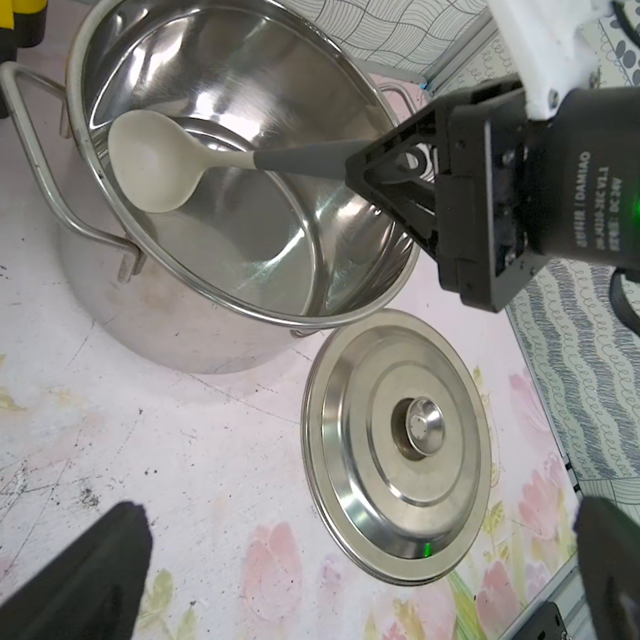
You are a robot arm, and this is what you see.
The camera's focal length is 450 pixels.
Query: Give the lateral move that would center the gripper on the pot located at (274, 260). [mm]
Result: left by 92 mm
Query: Give me the side offset to the spoon located at (163, 160), measured from the fingertips. [mm]
Result: left by 163 mm
Query: Does the lid located at (394, 413) lie on the left-hand or right-hand side of the gripper?
Result: right
Query: Forward distance along the approach axis, fingertips to the lid located at (394, 413), in mm?
Result: 305 mm
